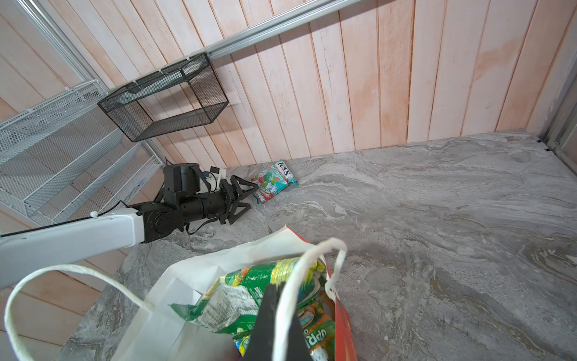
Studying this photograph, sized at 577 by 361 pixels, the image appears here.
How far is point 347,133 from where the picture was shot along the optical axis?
0.625m

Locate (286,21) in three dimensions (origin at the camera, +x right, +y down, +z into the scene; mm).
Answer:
(-5, -319, 434)

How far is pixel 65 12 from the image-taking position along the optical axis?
1.747 feet

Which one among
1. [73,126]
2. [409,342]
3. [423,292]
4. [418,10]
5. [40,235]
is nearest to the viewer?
[40,235]

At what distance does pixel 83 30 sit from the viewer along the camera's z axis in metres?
0.560

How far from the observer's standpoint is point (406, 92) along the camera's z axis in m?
0.523

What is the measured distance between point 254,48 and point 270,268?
522 millimetres

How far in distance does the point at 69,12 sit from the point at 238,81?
507 millimetres

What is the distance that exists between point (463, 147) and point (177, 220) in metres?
0.687

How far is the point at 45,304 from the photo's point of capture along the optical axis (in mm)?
526

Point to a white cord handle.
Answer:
(294, 281)

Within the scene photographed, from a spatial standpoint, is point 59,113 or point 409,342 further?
point 59,113

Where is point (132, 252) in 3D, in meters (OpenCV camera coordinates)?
(-0.522, 0.227, 0.656)

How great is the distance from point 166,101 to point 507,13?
34.24 inches

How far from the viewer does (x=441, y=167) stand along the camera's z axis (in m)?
0.515

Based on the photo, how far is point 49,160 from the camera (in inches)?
21.33

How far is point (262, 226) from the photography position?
559mm

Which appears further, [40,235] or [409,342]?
[409,342]
